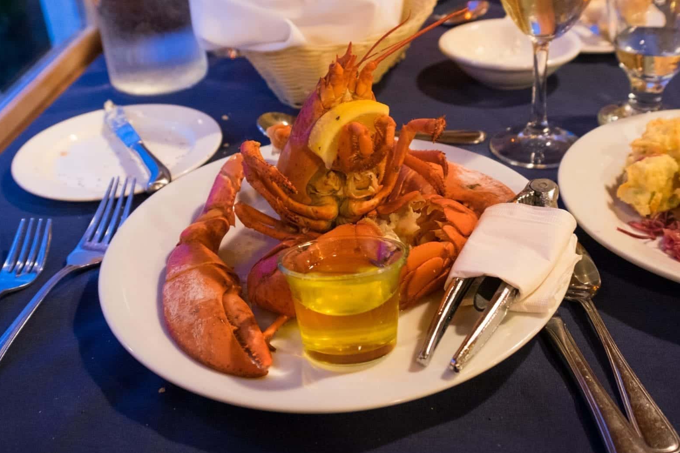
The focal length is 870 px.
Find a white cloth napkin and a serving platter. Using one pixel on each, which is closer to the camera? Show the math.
White cloth napkin: pixel (292, 3), depth ~ 69.3 cm
Serving platter: pixel (292, 365), depth ~ 44.6 cm
Depths: 44.6 < 69.3
Answer: serving platter
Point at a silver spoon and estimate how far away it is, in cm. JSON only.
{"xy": [444, 138], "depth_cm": 67.0}
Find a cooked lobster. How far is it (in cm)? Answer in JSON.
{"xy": [320, 212], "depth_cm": 53.3}
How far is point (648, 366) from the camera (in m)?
0.45
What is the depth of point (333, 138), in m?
0.52
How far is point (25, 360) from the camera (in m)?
0.49
